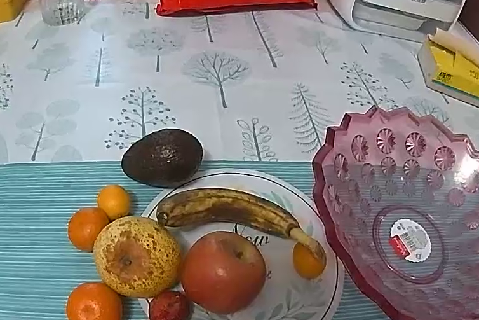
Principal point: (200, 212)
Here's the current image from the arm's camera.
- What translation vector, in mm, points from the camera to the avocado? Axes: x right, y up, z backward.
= -33, 57, -366
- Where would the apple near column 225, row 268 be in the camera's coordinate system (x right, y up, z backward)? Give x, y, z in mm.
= 20, -38, -301
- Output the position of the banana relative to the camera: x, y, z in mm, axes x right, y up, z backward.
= -5, 9, -335
